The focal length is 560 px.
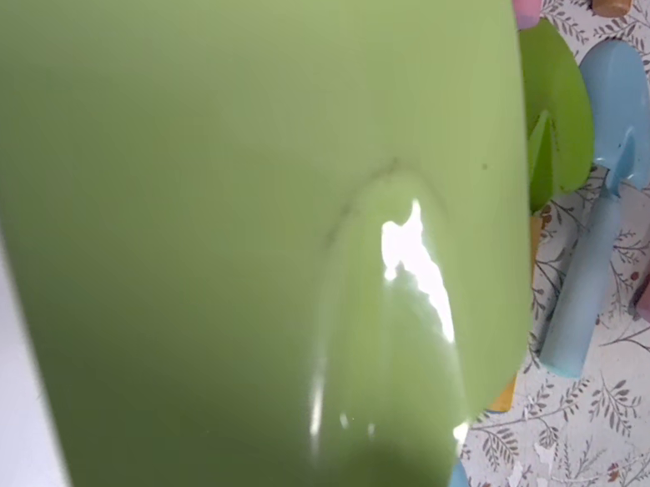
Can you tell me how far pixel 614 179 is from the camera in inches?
12.68

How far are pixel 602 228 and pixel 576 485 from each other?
15.9cm

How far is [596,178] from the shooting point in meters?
0.339

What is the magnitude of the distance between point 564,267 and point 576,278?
20mm

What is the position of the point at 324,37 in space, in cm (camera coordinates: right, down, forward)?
(0.0, -2.2, 6.2)

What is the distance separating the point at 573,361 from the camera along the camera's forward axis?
310 mm

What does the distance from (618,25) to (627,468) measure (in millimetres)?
279

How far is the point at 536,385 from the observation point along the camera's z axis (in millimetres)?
332

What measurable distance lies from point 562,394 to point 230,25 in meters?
0.343

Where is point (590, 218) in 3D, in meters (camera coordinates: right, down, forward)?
(0.160, -0.014, 0.319)

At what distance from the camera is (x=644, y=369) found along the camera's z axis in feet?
1.212

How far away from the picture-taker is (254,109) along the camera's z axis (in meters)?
0.060

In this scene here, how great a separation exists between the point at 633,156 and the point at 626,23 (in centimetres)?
8.7

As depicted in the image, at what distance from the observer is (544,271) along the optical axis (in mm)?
328

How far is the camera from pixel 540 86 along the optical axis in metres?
0.293

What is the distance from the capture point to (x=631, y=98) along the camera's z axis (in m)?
0.324

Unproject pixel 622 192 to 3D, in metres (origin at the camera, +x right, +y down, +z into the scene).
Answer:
(0.198, -0.032, 0.349)
